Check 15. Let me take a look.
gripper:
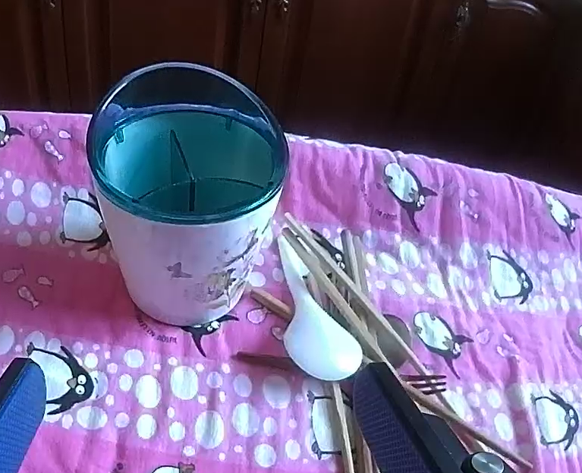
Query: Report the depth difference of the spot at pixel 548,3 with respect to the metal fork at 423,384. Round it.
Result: 56cm
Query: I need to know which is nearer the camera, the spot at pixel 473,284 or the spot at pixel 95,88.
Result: The spot at pixel 473,284
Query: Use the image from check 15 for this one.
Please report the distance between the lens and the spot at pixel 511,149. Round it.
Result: 117cm
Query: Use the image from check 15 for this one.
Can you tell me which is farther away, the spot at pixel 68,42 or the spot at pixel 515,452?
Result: The spot at pixel 68,42
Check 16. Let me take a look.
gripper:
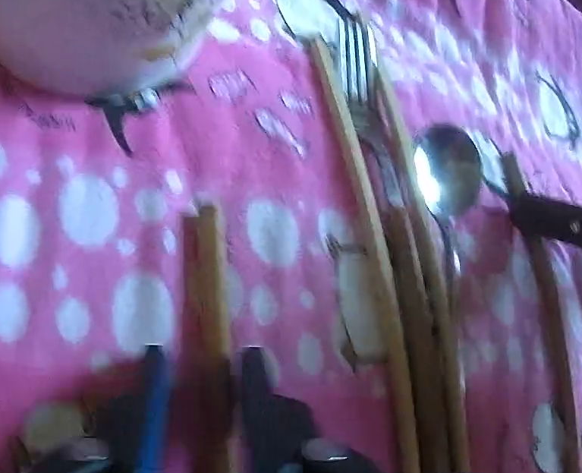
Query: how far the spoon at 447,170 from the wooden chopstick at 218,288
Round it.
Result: 12cm
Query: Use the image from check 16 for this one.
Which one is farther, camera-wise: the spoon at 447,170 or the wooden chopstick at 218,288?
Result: The spoon
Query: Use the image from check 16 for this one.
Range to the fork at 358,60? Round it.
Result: 21cm
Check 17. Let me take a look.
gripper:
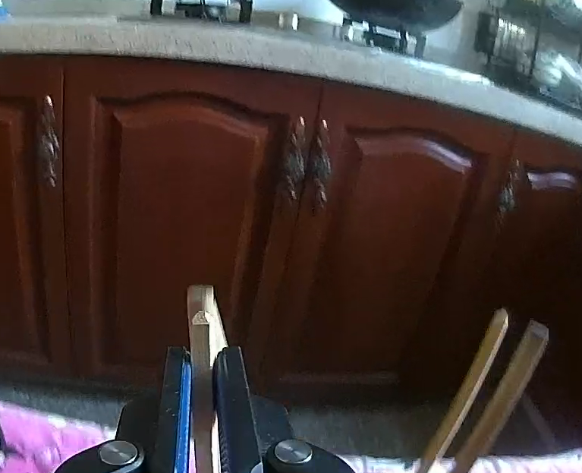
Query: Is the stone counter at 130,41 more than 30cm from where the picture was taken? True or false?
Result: True
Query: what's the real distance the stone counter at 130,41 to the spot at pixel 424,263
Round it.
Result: 67cm
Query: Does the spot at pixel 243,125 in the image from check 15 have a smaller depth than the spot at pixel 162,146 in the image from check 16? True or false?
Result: False
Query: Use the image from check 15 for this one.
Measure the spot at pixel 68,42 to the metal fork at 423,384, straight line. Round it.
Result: 87cm
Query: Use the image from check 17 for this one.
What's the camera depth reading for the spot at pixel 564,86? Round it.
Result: 113cm
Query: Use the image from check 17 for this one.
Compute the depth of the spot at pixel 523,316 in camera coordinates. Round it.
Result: 105cm
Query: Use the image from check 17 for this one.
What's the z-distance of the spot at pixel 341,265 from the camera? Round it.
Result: 88cm
